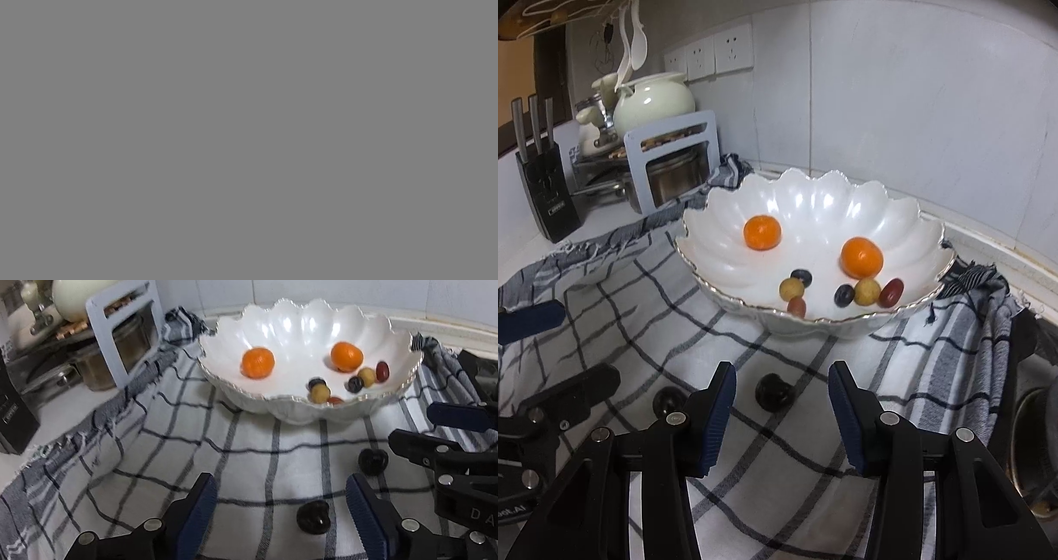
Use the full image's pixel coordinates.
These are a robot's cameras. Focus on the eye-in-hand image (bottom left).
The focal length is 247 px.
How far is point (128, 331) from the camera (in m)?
0.337
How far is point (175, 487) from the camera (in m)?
0.219
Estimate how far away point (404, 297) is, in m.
0.390
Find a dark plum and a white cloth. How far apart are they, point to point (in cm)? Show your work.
Dark plum: at (313, 517), depth ≈ 17.4 cm
White cloth: at (243, 461), depth ≈ 24.0 cm
Difference in the image plane ≈ 6.8 cm
Depth difference = 24.0 - 17.4 = 6.6 cm
Total distance = √(difference in the image plane² + depth difference²) = √(6.8² + 6.6²) = 9.5 cm
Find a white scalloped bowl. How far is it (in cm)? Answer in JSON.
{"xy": [364, 322], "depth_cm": 37.0}
